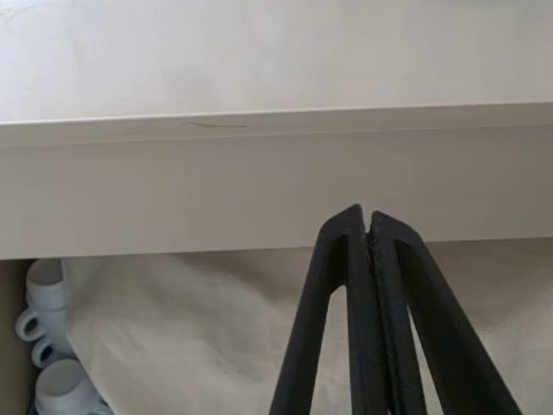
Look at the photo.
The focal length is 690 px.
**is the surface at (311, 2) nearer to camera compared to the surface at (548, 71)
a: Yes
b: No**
b

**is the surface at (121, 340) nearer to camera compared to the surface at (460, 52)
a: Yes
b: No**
b

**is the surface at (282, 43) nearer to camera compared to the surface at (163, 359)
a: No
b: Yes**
b

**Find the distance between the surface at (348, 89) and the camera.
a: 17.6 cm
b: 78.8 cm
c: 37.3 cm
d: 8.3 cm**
c

